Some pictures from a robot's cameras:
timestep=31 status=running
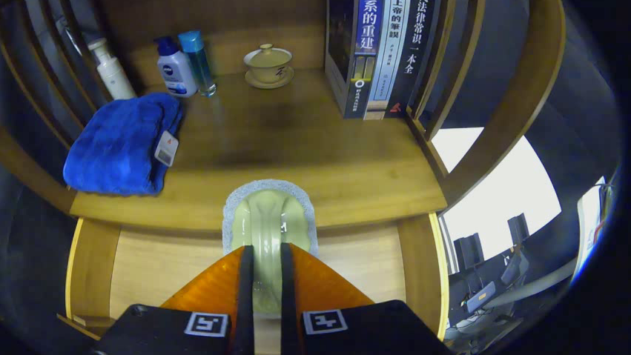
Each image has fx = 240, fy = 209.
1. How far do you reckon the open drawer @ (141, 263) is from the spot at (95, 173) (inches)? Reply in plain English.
Looks like 8.3 inches.
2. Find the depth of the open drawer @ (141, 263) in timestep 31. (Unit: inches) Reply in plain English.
Maybe 12.7 inches.
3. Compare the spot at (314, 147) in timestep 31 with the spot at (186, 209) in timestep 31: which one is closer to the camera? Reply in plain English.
The spot at (186, 209) in timestep 31 is the nearer one.
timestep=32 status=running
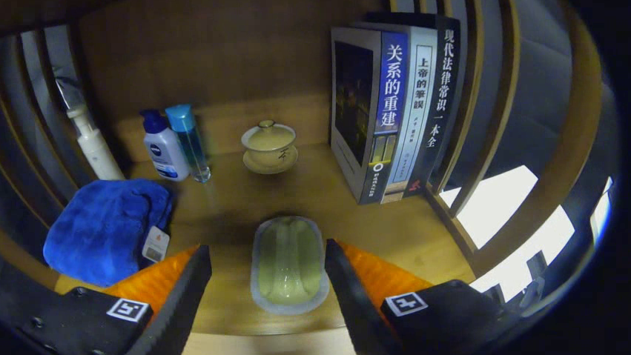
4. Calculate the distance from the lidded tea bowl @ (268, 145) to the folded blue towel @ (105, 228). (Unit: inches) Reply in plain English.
Just about 10.5 inches.
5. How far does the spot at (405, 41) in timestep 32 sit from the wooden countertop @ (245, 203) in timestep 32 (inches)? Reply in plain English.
I get 12.5 inches.
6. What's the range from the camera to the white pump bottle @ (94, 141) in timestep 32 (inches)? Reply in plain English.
Looks like 10.5 inches.
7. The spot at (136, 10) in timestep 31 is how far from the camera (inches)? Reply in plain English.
10.2 inches, roughly.
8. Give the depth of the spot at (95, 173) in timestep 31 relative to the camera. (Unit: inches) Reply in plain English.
The spot at (95, 173) in timestep 31 sits about 8.8 inches away.
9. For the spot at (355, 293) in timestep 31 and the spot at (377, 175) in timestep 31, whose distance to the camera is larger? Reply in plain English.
I'd go with the spot at (377, 175) in timestep 31.
